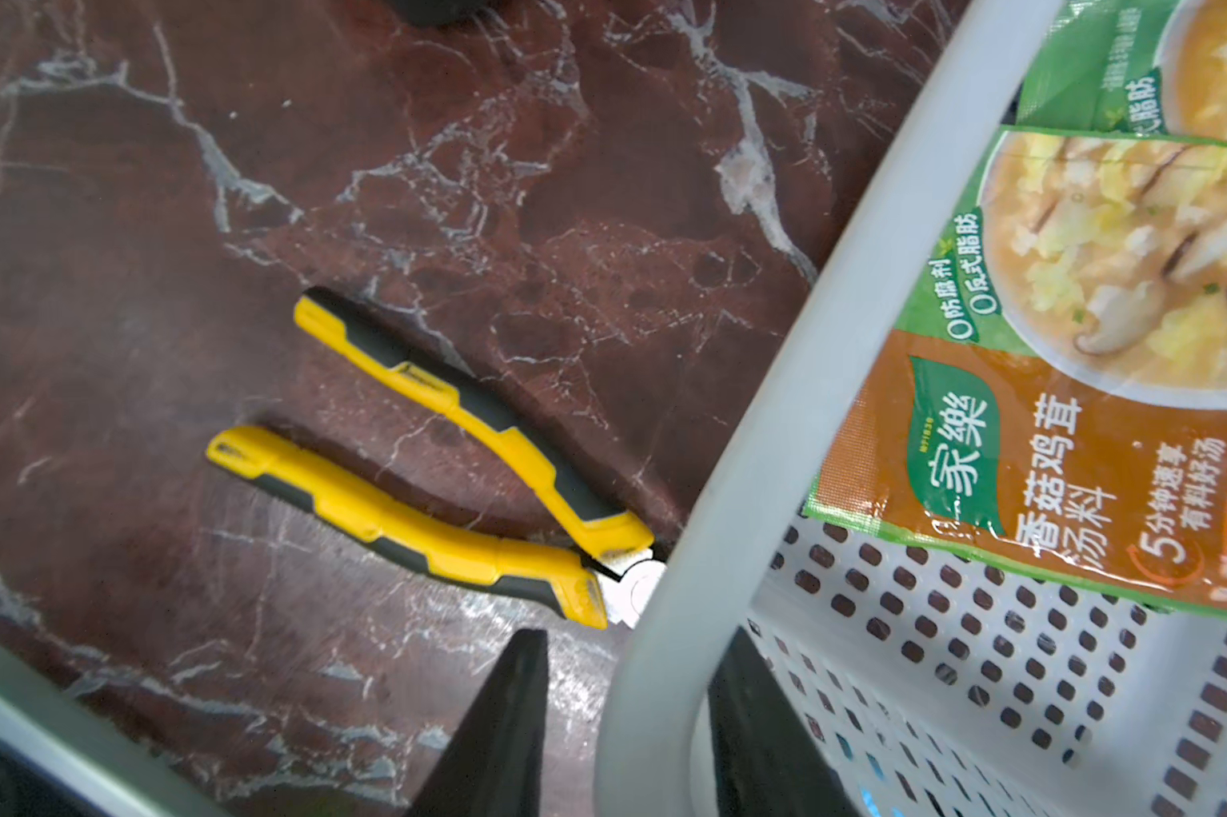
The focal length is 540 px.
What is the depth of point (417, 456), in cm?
17.0
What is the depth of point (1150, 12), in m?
0.157
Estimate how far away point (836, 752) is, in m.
0.146
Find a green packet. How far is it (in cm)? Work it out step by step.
Pixel: (1118, 424)
Edge pixels: (1095, 588), (1191, 137)
Size in the image = √((1191 - 1095)² + (588 - 137)²) = 461 px
True size ≈ 11.8 cm
Distance = focal length × true size / size in the image = 540 × 11.8 / 461 = 13.8 cm
